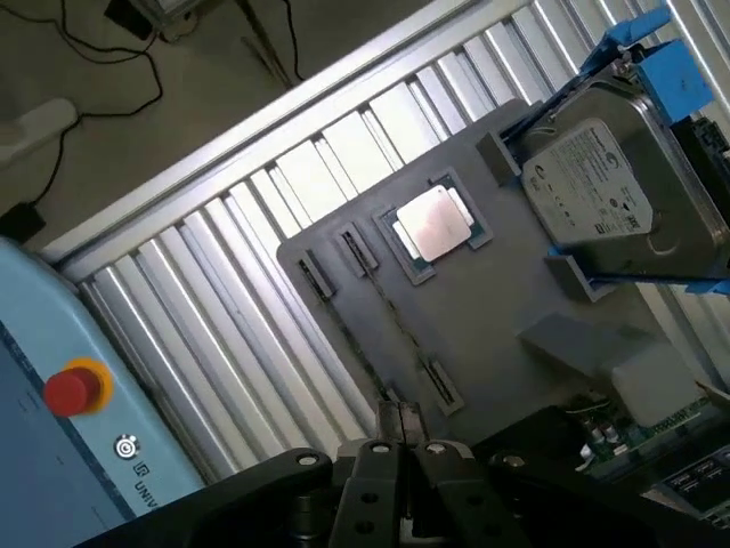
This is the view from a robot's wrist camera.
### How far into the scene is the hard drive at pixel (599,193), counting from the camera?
8.9 inches

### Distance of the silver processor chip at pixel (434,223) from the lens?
12.0 inches

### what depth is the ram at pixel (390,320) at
12.6 inches

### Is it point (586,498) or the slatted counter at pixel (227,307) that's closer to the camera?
Point (586,498)

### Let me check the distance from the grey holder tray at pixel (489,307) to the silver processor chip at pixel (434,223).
2.9 inches

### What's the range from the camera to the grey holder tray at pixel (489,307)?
12.5 inches

